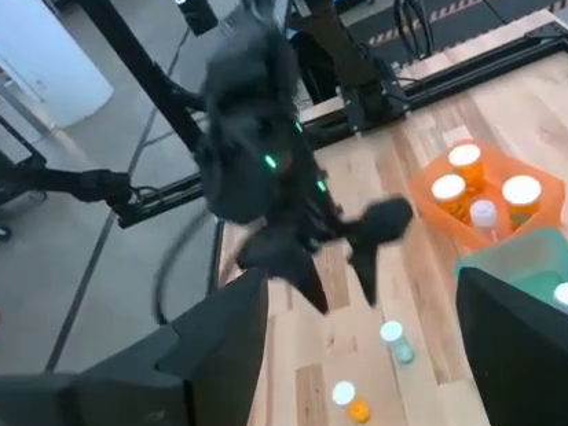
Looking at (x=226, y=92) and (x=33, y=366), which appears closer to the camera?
(x=226, y=92)

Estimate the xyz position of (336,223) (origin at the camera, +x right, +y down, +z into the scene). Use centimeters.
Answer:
(5.1, 1.0, 41.9)

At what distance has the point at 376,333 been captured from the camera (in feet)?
1.899

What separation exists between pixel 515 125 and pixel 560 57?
21.1 cm

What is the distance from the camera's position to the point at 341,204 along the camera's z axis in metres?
0.796

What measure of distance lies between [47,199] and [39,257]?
864 mm

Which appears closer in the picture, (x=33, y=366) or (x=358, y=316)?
(x=358, y=316)

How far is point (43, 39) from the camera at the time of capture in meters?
3.934

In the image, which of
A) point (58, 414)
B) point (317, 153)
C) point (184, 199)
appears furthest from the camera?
point (184, 199)

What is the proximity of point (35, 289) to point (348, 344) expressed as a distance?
9.359ft

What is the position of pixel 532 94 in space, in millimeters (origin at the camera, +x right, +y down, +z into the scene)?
(452, -216, 764)

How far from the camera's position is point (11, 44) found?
3.879 m

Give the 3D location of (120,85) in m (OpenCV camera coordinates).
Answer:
(-1.760, -1.379, 4.910)

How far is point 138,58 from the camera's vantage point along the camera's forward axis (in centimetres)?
80.1

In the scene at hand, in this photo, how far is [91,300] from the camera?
8.292ft

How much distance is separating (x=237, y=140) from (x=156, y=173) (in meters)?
2.918

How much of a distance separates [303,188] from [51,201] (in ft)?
12.831

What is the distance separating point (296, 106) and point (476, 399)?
368mm

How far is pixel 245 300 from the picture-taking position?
8.6cm

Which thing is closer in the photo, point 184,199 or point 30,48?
point 184,199

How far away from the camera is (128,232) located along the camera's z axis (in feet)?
9.417

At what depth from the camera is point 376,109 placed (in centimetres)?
89.3

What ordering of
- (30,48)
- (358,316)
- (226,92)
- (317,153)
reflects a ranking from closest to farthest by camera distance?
(226,92)
(358,316)
(317,153)
(30,48)
